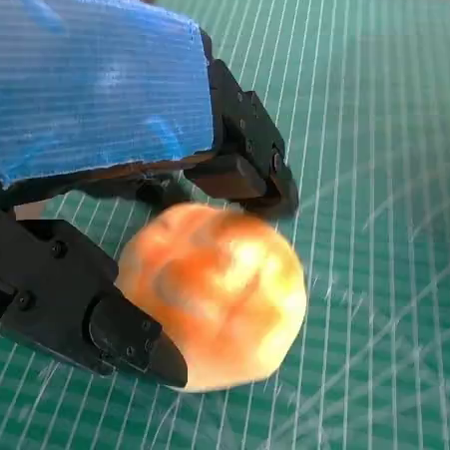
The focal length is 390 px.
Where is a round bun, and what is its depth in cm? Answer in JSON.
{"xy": [210, 270], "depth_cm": 14.0}
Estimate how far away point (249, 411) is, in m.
0.157
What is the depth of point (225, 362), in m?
0.134
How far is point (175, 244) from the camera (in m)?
0.152
